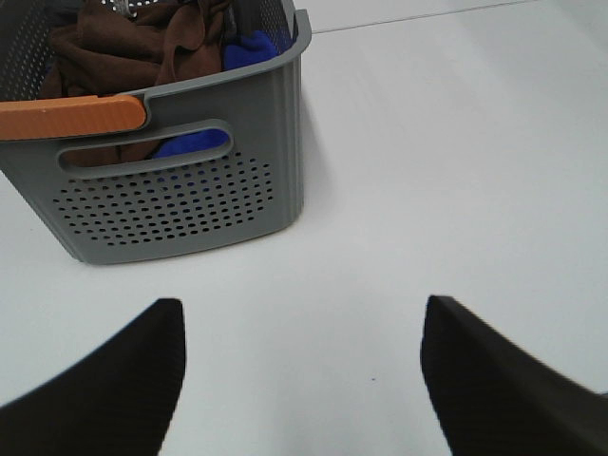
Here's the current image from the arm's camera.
<question>With the gripper at the image centre, which of its sides is more likely to bump the orange handle, left or right?
A: left
B: right</question>
<answer>A</answer>
<question>If you stood where the camera is, facing the same way, which way, right or left, would you turn your head to look straight at the orange handle?
A: right
B: left</question>
<answer>B</answer>
